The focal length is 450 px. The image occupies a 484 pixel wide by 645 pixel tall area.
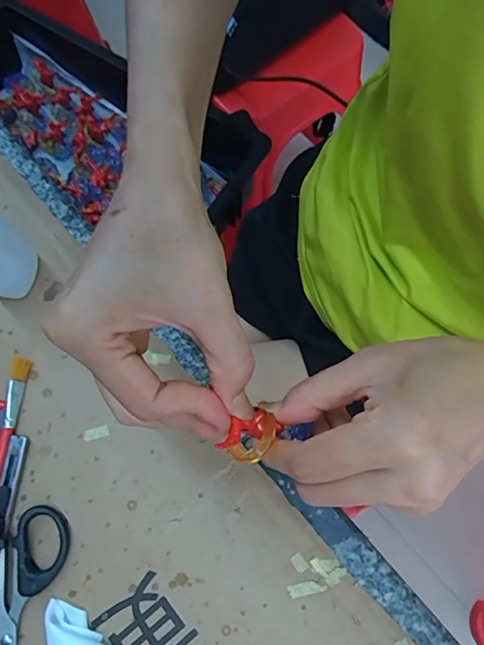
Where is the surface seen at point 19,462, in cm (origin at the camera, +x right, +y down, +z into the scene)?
(-15.0, 9.6, 30.2)

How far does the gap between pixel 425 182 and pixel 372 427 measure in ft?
0.608

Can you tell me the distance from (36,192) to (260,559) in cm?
33.9

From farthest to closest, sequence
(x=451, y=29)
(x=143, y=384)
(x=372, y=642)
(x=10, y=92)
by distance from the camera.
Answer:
1. (x=10, y=92)
2. (x=372, y=642)
3. (x=451, y=29)
4. (x=143, y=384)

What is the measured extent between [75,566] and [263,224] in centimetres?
37.1

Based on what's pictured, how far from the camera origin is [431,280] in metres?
0.341

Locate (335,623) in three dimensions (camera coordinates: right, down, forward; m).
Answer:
(0.058, 0.189, 0.257)

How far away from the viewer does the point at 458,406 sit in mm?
168

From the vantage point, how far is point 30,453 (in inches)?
12.08

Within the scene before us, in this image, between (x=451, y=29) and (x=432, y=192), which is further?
(x=432, y=192)

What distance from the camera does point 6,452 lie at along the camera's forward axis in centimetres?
30.3

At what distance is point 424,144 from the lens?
265mm

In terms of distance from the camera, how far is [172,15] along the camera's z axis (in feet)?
0.812

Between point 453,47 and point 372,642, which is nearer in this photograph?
point 453,47

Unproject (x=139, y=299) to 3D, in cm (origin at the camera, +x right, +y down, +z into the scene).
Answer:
(-3.9, -0.7, 17.9)

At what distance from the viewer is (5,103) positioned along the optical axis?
75.5 cm

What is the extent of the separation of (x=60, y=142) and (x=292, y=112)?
371 mm

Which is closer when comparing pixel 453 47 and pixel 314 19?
pixel 453 47

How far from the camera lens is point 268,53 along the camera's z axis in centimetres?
78.0

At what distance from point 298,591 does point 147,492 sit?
117 mm

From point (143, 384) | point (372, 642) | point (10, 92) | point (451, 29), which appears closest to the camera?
point (143, 384)

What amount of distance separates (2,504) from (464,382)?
0.284 m

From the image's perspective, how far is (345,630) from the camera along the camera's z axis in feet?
0.836
